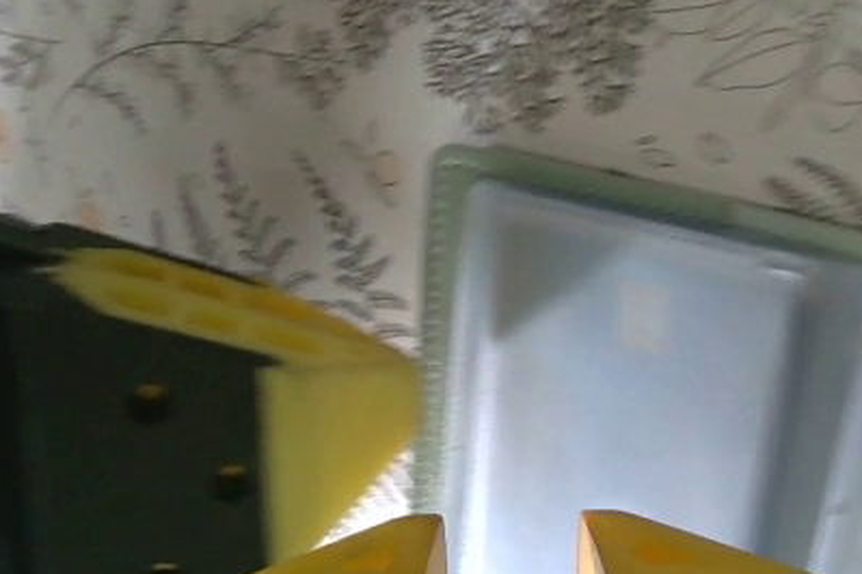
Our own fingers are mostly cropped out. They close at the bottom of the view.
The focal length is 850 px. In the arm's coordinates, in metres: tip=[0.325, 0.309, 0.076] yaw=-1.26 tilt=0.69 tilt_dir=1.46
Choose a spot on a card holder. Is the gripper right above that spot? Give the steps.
Card holder: at (843, 406)
Going straight down, the gripper lands at: (712, 401)
Gap right in the picture ≈ 0.020 m
Gap up in the picture ≈ 0.004 m
Picture right, in the arm's axes = (cos(yaw), sin(yaw)) = (cos(-1.26), sin(-1.26)) = (0.306, -0.952)
Picture up, in the arm's axes = (-sin(yaw), cos(yaw)) = (0.952, 0.306)
Move = gap right × picture right + gap up × picture up = 0.020 × (0.306, -0.952) + 0.004 × (0.952, 0.306) = (0.010, -0.018) m
New position = tip + move = (0.325, 0.309) + (0.010, -0.018) = (0.335, 0.291) m
Length of the move = √(0.010² + (-0.018)²) = 0.021 m
Lined up (within 0.02 m)? 0.021 ≥ 0.02, so no
